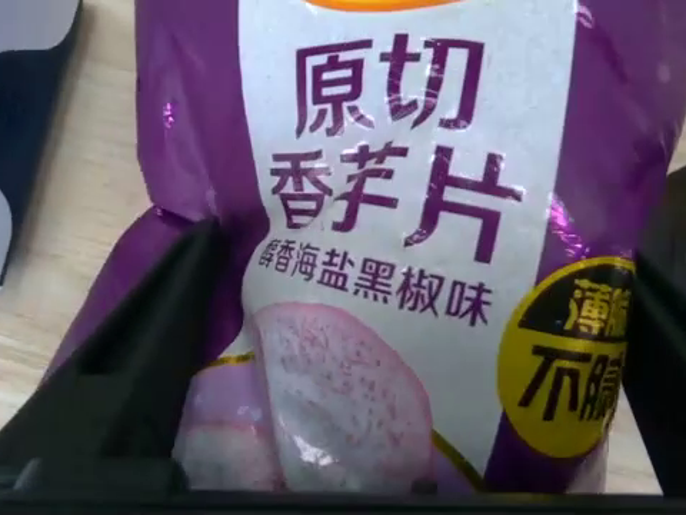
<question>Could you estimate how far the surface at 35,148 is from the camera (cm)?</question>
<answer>Roughly 16 cm from the viewpoint.</answer>
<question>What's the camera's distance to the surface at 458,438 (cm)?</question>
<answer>The surface at 458,438 sits about 8 cm away.</answer>
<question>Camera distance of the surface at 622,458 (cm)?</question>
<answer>The camera is 16 cm from the surface at 622,458.</answer>
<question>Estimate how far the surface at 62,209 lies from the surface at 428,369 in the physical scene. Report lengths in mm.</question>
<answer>It's about 135 mm.</answer>
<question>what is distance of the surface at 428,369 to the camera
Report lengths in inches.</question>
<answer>It's about 3 in away.</answer>
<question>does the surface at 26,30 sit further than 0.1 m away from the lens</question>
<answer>yes</answer>
